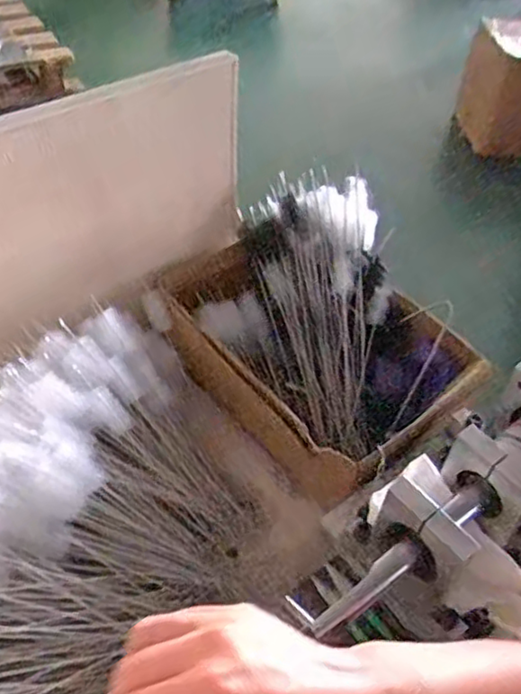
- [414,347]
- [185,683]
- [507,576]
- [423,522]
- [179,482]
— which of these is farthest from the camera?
[414,347]

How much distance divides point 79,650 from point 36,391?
0.606 feet

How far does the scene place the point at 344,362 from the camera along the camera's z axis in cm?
62.4

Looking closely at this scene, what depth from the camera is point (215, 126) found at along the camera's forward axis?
601 millimetres

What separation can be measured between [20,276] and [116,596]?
0.911 ft

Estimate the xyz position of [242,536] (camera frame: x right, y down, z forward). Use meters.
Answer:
(-0.015, 0.160, 0.544)

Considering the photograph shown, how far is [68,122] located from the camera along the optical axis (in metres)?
0.527

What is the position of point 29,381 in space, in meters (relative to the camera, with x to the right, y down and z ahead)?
(-0.173, 0.026, 0.488)

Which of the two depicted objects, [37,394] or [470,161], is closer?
[37,394]

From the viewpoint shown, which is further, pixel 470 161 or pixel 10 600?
pixel 470 161

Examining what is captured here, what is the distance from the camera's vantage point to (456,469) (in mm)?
457

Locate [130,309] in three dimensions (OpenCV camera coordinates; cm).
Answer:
(-12.3, -3.5, 62.1)

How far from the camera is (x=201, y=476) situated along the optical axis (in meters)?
0.553

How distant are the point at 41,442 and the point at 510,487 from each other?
12.38 inches

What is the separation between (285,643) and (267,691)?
0.037 metres

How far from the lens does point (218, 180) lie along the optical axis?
0.642 metres

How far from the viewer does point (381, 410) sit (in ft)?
1.969

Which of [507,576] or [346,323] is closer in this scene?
[507,576]

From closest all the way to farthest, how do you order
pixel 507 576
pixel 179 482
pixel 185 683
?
pixel 185 683
pixel 507 576
pixel 179 482

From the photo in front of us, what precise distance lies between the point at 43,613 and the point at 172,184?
0.376m

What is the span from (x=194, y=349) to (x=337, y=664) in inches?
15.14

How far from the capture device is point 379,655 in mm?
307

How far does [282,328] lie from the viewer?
0.645 metres
